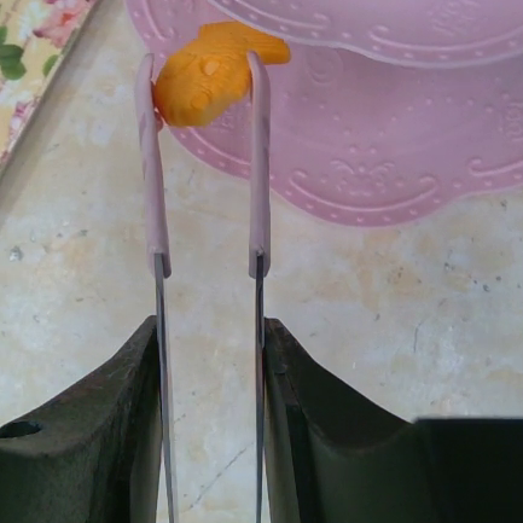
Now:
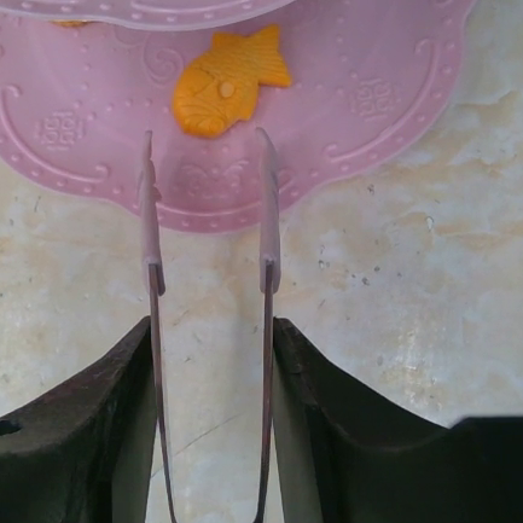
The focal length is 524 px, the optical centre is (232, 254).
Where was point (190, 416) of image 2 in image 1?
hidden
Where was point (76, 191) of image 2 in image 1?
[235, 172]
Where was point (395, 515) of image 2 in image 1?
on the gripper
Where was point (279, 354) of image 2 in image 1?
on the gripper
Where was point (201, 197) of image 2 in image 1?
[347, 192]
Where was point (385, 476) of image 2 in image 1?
on the gripper
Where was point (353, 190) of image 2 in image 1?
[486, 203]
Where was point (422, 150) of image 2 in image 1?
out of view
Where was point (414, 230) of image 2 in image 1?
out of view
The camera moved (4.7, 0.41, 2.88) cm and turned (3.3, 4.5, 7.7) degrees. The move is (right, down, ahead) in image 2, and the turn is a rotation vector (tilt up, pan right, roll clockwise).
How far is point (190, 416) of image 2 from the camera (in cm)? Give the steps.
In image 1: hidden, so can't triangulate
Depth ≈ 23.9 cm
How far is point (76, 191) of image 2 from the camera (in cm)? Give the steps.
In image 1: (235, 172)
Lens distortion: small
Corrected for the turn = (235, 172) rotated by (-3.3, -4.5, -7.7) degrees = (185, 205)
Disparity in x = 185 − 76 = 109 px
Pixels from centre = 185 − 232 = -47 px
Depth = (focal length × move right − pixels from centre × move ahead) / disparity = (524 × 4.7 − (-47) × 2.88) / 109 = (2462.8 − (-135.36)) / 109 = 2598.16 / 109 = 23.8 cm
